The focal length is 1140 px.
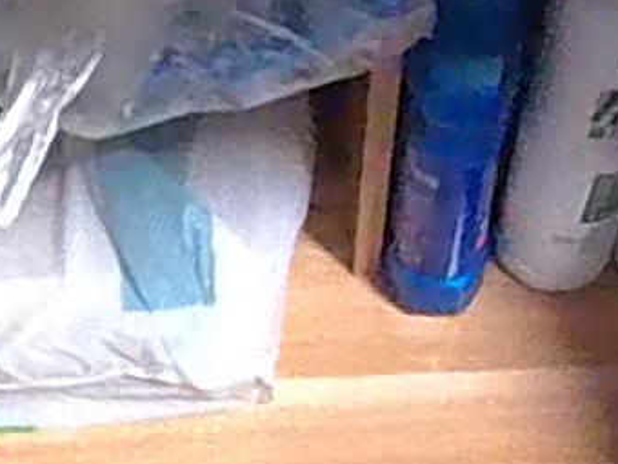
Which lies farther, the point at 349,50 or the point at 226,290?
the point at 226,290

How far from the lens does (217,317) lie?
60.8 centimetres

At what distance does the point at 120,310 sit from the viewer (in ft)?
1.987

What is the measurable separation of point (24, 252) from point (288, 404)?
0.174 m

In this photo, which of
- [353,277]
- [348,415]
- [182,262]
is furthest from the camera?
[353,277]

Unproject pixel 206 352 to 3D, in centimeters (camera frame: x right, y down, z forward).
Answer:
(-5.4, 6.4, 61.5)

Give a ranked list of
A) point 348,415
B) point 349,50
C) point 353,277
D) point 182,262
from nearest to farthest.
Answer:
point 349,50 < point 182,262 < point 348,415 < point 353,277

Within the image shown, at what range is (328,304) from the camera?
0.730 m

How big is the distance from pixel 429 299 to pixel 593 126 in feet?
0.554

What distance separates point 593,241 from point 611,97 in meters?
0.137

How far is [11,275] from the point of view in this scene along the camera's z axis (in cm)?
61.8

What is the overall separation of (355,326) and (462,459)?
0.380 ft

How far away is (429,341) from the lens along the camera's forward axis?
0.731 m

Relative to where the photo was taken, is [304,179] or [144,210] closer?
[144,210]

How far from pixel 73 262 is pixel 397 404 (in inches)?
8.07

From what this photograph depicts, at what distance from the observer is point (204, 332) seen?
60.8 cm

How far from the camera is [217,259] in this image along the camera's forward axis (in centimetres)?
61.1

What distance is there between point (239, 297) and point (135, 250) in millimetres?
61

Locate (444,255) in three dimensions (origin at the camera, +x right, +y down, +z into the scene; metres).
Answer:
(0.081, 0.014, 0.677)

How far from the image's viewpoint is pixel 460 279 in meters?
0.692

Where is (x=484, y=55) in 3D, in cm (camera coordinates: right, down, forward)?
(9.0, -9.0, 57.4)

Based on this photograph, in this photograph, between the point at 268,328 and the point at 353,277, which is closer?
the point at 268,328

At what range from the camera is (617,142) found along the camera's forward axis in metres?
0.609
